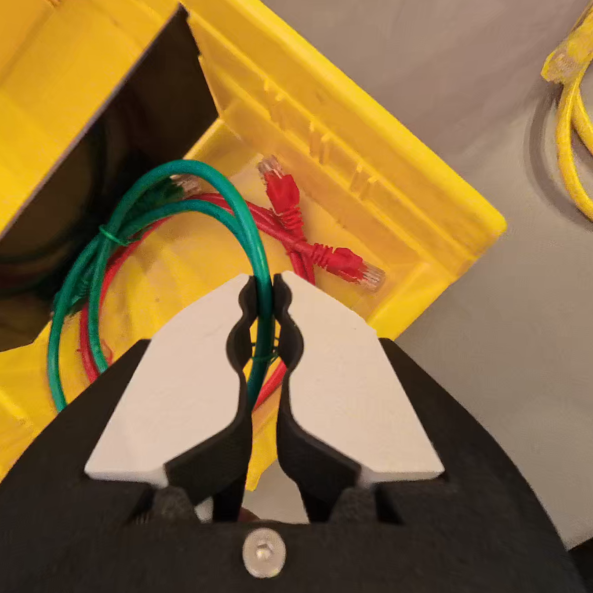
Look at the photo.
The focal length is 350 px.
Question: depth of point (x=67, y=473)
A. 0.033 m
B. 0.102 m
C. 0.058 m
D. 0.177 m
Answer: C

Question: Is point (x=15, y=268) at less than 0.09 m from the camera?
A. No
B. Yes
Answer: A

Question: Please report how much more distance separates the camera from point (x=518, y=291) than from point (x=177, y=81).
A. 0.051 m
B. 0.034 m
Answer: A

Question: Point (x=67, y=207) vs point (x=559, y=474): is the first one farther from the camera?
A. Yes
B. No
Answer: B

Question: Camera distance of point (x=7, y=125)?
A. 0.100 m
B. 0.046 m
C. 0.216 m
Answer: C

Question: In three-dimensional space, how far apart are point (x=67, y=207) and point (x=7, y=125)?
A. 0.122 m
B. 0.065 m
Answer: A

